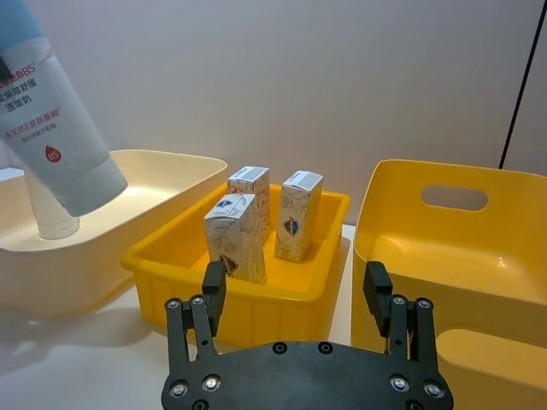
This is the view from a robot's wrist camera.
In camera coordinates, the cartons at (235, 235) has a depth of 11.8 inches.
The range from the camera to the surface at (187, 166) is 23.5 inches.
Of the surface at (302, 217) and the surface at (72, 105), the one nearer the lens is the surface at (72, 105).
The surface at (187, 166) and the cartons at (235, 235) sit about 13.2 inches from each other.
